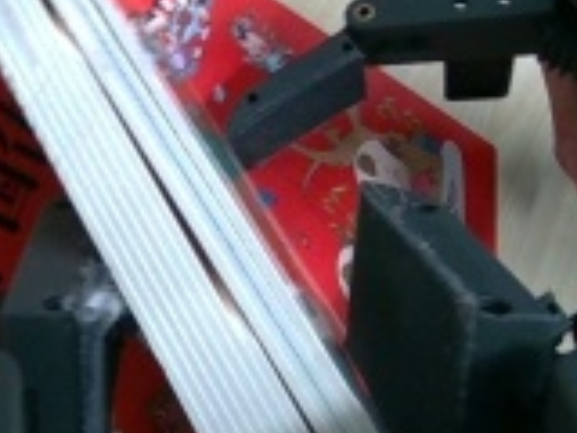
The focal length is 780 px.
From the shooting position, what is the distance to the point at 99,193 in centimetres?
8.2

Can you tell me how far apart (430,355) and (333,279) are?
0.435 ft

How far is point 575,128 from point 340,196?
66 millimetres

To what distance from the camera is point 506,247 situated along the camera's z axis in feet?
0.96

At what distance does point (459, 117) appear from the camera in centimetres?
31.2

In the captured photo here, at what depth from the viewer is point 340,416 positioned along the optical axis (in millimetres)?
80

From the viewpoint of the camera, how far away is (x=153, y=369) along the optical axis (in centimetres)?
17.0

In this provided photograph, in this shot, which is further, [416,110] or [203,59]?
[416,110]

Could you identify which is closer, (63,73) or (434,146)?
(63,73)

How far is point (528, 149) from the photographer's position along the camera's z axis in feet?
1.09

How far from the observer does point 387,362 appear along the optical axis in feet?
0.31

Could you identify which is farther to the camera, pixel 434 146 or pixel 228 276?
pixel 434 146

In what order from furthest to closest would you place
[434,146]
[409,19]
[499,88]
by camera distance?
[434,146] > [499,88] > [409,19]

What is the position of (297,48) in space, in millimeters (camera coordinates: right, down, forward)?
(2, -54, 252)

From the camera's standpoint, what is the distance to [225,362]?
8.0 cm

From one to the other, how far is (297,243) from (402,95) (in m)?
0.08

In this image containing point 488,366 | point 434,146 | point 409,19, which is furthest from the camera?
point 434,146

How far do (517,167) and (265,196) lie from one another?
14.4cm

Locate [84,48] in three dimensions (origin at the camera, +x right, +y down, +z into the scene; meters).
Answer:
(-0.023, -0.019, 0.086)

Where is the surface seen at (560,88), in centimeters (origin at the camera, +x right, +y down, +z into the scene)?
(7.4, -3.6, 22.9)

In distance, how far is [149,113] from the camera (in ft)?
0.28

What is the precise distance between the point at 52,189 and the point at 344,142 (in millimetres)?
101
